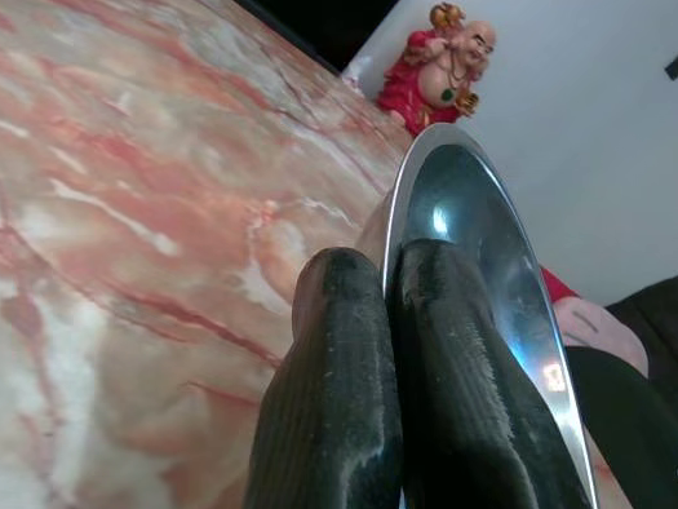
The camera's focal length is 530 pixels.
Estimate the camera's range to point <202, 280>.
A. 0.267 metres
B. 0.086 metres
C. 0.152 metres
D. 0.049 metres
A.
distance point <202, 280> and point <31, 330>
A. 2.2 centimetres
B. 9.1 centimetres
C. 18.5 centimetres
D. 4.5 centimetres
B.
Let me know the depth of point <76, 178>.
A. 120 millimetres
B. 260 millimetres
B.
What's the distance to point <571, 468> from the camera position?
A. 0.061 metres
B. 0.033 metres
A.
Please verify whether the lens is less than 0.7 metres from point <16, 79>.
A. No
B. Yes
B.
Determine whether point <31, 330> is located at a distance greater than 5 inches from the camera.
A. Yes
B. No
A.
